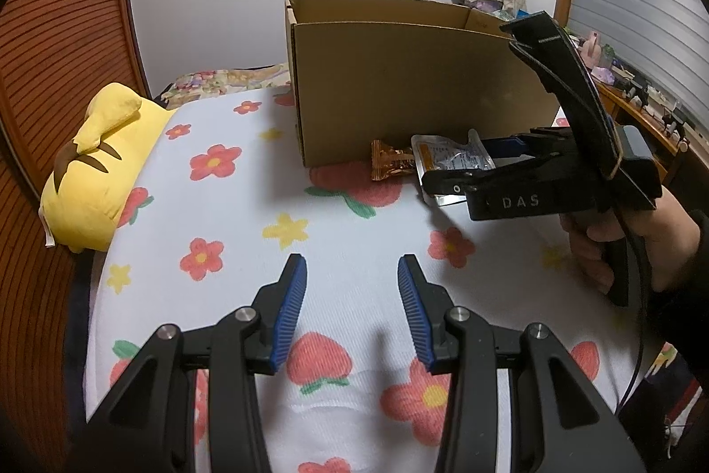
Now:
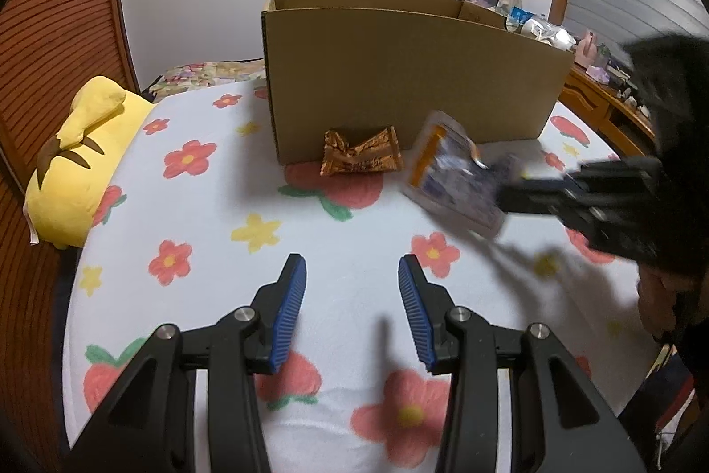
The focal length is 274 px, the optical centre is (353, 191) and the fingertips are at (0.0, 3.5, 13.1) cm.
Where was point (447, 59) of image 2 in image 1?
[459, 69]
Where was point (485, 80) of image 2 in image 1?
[494, 87]
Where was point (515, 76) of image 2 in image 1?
[522, 82]
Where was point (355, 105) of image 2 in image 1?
[375, 111]
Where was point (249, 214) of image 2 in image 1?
[279, 213]
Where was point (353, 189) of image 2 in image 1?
[374, 189]
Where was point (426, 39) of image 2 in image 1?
[440, 50]
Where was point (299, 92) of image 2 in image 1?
[324, 100]
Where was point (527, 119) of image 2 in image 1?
[534, 123]
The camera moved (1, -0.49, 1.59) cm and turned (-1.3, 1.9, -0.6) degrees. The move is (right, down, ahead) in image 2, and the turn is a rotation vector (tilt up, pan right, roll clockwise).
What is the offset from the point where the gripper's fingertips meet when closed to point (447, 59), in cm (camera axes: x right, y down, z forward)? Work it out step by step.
In image 1: (459, 69)
Lens distortion: too large to triangulate
Estimated depth ≈ 17.7 cm
Right of the camera ≈ 6.9 cm
Down from the camera ≈ -9.7 cm
Offset = (right, down, depth) - fingertips = (6.9, -9.7, 17.7) - (0.0, 3.5, 13.1) = (6.9, -13.2, 4.6) cm
Between the fingers? no
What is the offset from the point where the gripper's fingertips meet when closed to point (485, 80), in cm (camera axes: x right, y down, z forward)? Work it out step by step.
In image 1: (494, 87)
Lens distortion: too large to triangulate
Estimated depth ≈ 19.9 cm
Right of the camera ≈ 11.2 cm
Down from the camera ≈ -9.4 cm
Offset = (right, down, depth) - fingertips = (11.2, -9.4, 19.9) - (0.0, 3.5, 13.1) = (11.2, -12.9, 6.8) cm
Between the fingers? no
